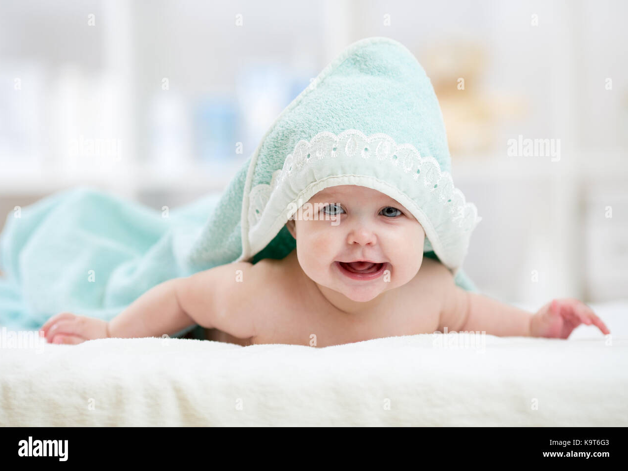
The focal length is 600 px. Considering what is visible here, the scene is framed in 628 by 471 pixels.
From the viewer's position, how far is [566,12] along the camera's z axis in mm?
2200

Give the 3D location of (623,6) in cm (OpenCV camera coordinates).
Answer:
(119, -88, 233)

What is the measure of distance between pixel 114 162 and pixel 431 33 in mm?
1346

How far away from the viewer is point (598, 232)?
2131 millimetres

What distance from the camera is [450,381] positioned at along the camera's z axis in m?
0.60

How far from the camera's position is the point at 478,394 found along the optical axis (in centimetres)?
60

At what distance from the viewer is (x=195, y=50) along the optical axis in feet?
8.17

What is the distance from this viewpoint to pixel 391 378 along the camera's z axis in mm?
606

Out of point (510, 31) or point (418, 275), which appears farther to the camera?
point (510, 31)

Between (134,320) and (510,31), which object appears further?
(510,31)

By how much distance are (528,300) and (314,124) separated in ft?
6.17

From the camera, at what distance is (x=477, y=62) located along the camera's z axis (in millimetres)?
2229

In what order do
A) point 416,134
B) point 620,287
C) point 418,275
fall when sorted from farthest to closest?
point 620,287 → point 418,275 → point 416,134

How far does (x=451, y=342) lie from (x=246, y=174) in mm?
355

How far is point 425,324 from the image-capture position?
886mm

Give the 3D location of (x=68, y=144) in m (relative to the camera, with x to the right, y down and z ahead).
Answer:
(-0.89, -0.33, 2.19)

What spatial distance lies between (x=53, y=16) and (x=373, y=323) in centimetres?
213

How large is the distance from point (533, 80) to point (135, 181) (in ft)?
5.10

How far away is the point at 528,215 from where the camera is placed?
7.84 feet

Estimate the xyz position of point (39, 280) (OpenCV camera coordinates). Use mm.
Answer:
(-515, 84, 1134)

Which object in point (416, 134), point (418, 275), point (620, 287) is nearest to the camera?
point (416, 134)

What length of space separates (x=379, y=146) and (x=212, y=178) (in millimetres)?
1602
